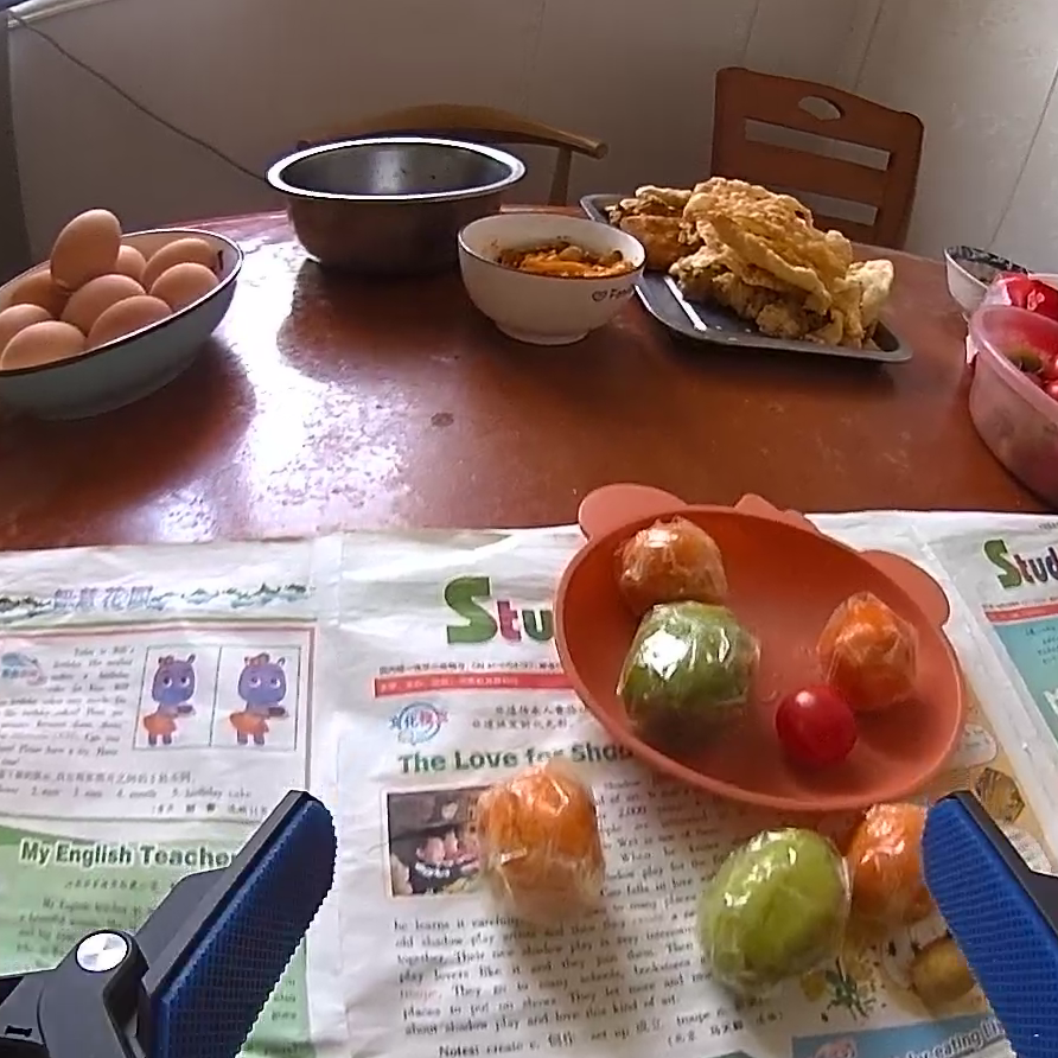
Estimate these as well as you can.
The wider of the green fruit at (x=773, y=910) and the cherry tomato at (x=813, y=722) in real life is the green fruit.
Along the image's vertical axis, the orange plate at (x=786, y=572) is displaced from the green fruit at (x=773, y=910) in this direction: up.
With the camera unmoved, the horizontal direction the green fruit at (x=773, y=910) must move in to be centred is left.
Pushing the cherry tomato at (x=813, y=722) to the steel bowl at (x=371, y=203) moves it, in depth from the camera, farther
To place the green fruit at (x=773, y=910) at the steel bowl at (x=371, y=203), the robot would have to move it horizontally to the left in the image.
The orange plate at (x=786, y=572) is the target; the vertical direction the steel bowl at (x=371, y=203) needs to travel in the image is down.
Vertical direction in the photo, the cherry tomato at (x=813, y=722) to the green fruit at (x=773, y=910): down.
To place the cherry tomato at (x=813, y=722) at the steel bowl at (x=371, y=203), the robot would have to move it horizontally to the left in the image.
